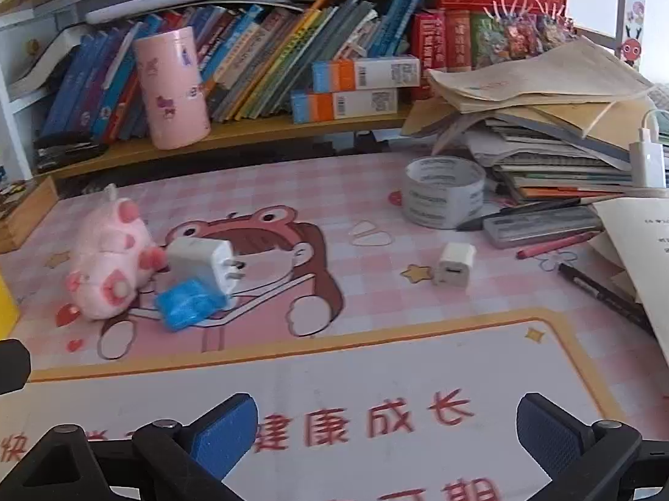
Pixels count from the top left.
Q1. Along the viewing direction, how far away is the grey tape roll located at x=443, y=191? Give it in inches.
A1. 15.7 inches.

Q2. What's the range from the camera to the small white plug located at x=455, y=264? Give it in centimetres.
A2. Somewhere near 33.9 centimetres.

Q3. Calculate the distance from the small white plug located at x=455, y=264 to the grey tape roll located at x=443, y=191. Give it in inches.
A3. 3.6 inches

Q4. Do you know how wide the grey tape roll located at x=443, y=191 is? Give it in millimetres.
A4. roughly 78 millimetres

